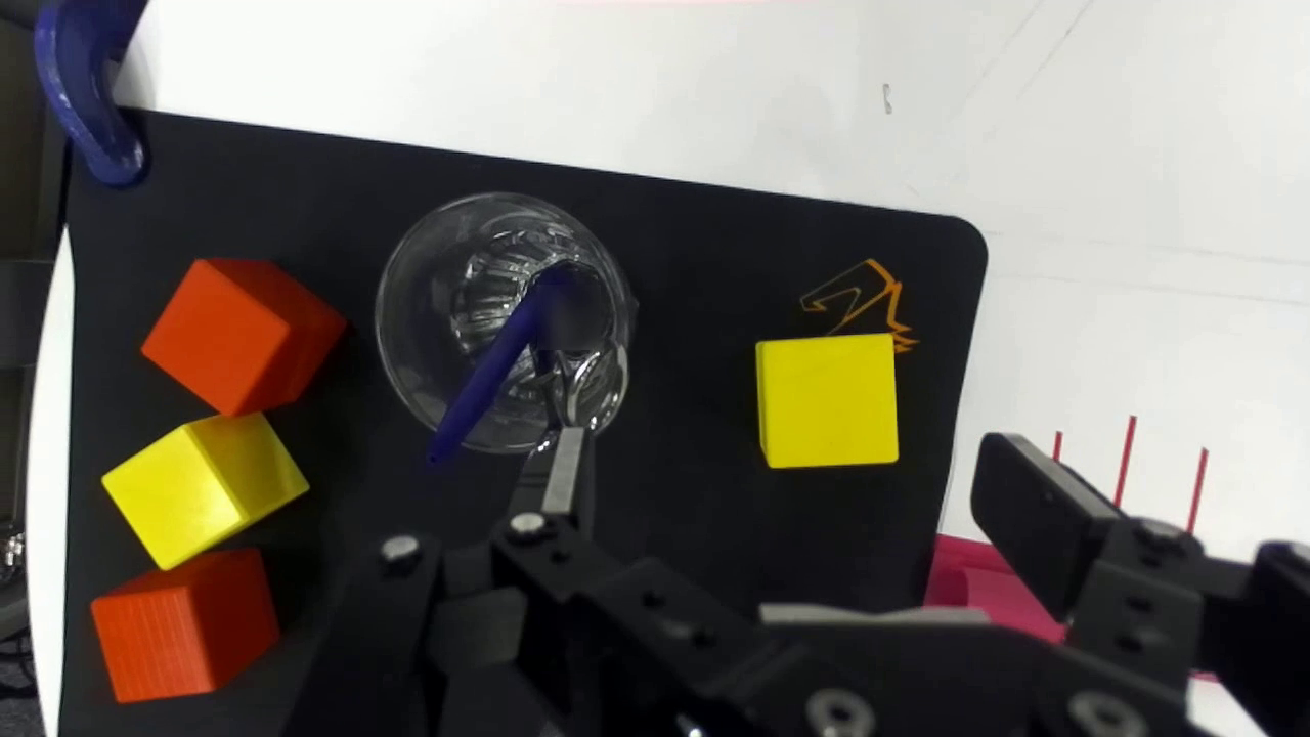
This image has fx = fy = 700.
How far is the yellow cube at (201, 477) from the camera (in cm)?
30.0
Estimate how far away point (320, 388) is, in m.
0.345
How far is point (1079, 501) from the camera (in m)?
0.123
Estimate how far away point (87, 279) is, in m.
0.350
